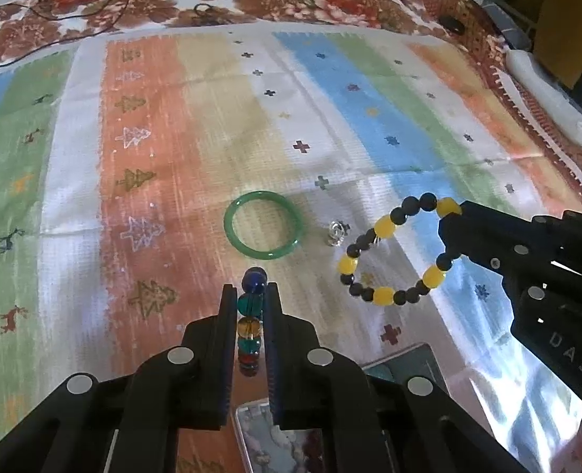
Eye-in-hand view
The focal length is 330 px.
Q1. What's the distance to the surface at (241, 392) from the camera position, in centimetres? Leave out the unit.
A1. 22.8

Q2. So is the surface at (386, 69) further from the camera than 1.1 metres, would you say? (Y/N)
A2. N.

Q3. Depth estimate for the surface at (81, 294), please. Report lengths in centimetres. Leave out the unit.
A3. 23.1

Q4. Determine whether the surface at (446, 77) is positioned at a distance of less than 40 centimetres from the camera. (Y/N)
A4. N.

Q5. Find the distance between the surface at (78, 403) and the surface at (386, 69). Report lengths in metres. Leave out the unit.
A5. 0.657

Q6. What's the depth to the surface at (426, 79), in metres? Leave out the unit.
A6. 0.575

